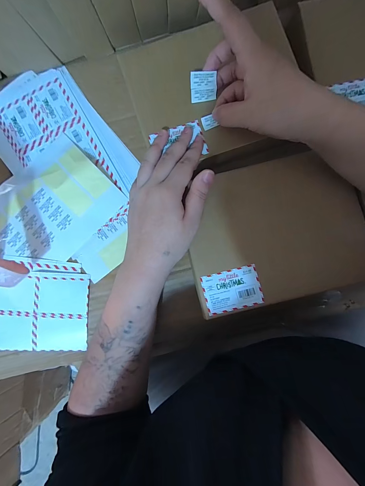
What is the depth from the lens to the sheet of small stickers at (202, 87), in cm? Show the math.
Edges: (203, 70), (203, 102)
Actual span across the view ≈ 3.7 cm
Apparent span = 102 - 70 = 32 px
Focal length ≈ 230 px
Distance from the camera = focal length · actual span / apparent span = 230 · 3.7 / 32 = 26.6 cm
